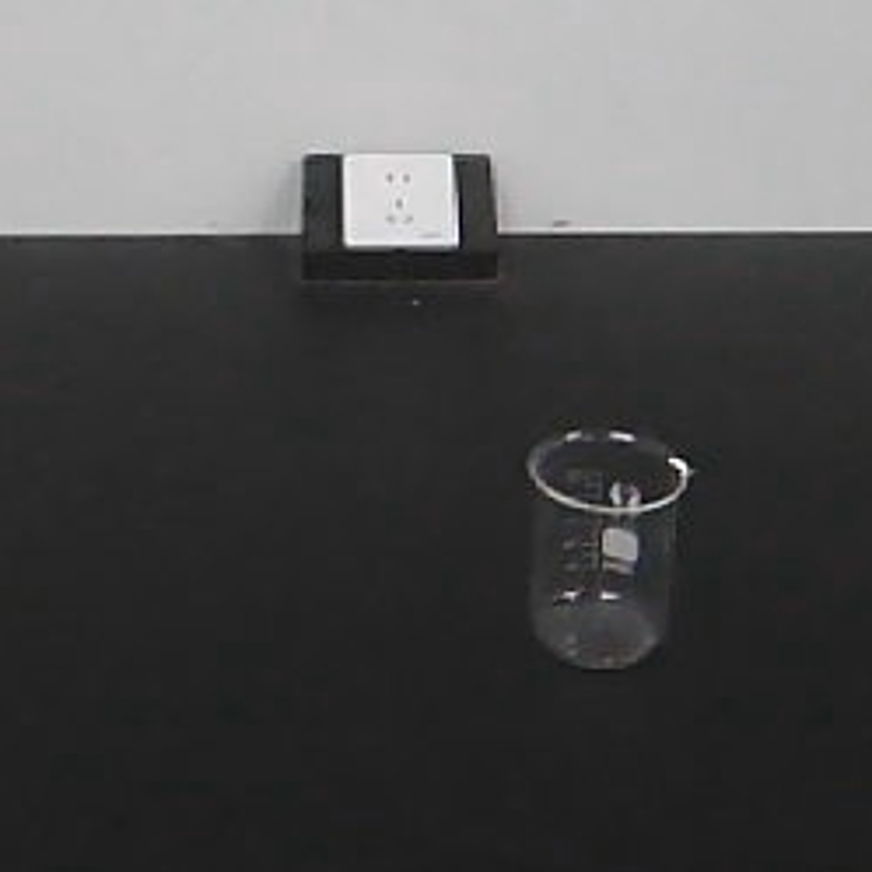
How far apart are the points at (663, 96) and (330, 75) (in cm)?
25.2
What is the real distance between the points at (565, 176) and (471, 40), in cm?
13.2
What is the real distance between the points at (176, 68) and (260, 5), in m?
0.080
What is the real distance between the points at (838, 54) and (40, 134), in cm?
60.4
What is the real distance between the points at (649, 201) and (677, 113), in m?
0.074
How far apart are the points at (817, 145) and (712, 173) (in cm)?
8.2
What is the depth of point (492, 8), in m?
1.299
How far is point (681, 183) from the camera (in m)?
1.355
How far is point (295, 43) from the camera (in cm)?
131.5
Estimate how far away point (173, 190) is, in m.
1.355
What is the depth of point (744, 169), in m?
1.348
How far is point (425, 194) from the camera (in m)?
1.306
